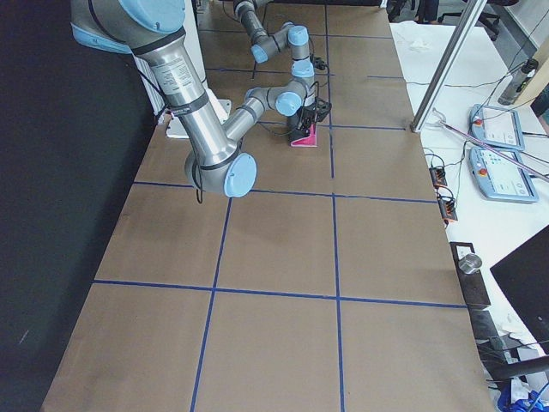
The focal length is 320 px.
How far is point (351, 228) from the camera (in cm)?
115.1
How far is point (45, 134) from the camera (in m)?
0.88
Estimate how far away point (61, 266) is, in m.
1.02
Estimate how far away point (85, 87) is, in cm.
103.8
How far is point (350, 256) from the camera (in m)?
1.09
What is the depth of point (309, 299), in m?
1.00
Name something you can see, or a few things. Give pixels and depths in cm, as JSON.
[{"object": "black monitor", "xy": [523, 275], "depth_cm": 87.9}, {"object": "aluminium frame post", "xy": [471, 13], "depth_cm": 101.6}, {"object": "metal cup", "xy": [469, 263], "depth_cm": 107.7}, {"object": "dark water bottle", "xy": [529, 67], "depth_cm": 156.6}]
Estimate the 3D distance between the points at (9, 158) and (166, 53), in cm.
48.2
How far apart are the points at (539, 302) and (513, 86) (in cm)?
134.6
